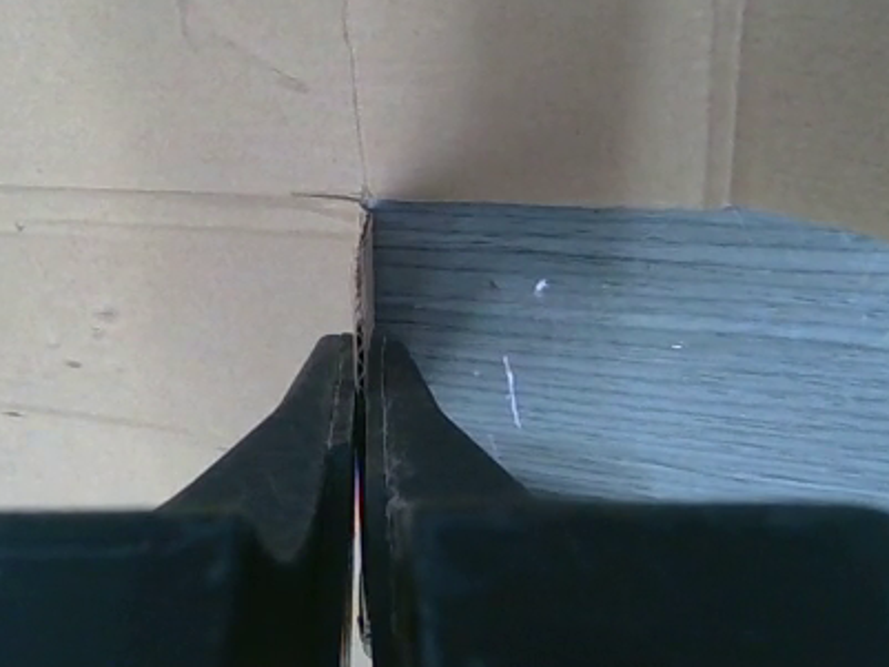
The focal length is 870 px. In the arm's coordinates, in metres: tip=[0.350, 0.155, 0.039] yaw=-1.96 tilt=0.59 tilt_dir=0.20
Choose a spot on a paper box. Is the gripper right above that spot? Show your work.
Paper box: pixel (5, 36)
Where the gripper would land: (405, 287)
Gap right in the picture ≈ -0.087 m
Gap up in the picture ≈ 0.044 m
Picture right, in the arm's axes = (cos(yaw), sin(yaw)) = (cos(-1.96), sin(-1.96)) = (-0.379, -0.925)
Picture up, in the arm's axes = (-sin(yaw), cos(yaw)) = (0.925, -0.379)
Move = gap right × picture right + gap up × picture up = -0.087 × (-0.379, -0.925) + 0.044 × (0.925, -0.379) = (0.074, 0.064) m
New position = tip + move = (0.350, 0.155) + (0.074, 0.064) = (0.424, 0.219) m
Length of the move = √(0.074² + 0.064²) = 0.098 m
Lined up (within 0.02 m)? 0.098 ≥ 0.02, so no
